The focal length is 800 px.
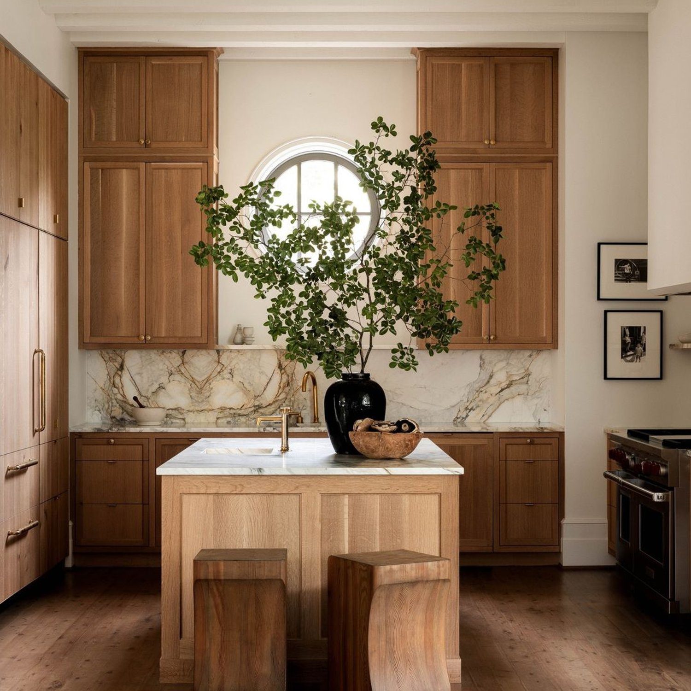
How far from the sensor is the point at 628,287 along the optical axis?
5.21 meters

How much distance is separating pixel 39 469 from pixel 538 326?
10.6ft

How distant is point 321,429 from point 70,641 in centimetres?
199

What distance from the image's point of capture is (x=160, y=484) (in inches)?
199

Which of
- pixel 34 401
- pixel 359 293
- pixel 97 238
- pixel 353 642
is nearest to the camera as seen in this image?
pixel 353 642

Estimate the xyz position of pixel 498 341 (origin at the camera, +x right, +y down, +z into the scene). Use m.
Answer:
(1.03, -0.03, 5.37)

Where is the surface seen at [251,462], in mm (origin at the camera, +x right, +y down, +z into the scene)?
(-395, 492, 3371)

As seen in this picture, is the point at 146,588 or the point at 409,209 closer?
the point at 409,209

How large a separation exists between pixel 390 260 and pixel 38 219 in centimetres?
222

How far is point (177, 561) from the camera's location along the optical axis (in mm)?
3246

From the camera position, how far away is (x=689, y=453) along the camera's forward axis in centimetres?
396

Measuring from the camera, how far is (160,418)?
17.8 feet

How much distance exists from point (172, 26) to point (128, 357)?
87.2 inches

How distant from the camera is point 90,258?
209 inches

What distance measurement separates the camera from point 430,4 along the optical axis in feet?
16.0

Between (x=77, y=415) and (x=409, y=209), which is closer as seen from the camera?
(x=409, y=209)

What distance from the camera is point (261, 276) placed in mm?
3504

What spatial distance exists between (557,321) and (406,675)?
308 cm

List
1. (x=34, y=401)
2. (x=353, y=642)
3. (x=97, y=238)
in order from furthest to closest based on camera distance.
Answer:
(x=97, y=238)
(x=34, y=401)
(x=353, y=642)

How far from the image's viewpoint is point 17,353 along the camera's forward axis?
4277mm

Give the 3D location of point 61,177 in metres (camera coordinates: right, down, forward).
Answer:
(-1.77, -1.05, 4.98)

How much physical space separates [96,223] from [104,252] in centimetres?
20

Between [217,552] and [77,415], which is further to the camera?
[77,415]
